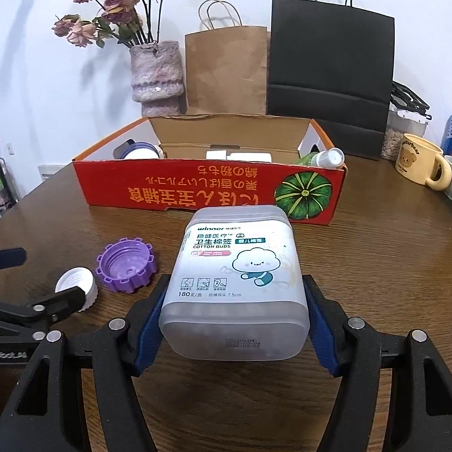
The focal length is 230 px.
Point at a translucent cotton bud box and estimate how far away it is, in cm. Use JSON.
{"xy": [236, 282], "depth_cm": 9.2}
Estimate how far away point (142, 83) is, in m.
0.44
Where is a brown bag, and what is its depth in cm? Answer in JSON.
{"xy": [227, 68], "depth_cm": 44.2}
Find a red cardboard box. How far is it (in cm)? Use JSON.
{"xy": [210, 191], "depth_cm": 24.0}
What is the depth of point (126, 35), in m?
0.38
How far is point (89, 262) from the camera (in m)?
0.20
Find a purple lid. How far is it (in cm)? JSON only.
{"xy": [126, 265], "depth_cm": 18.6}
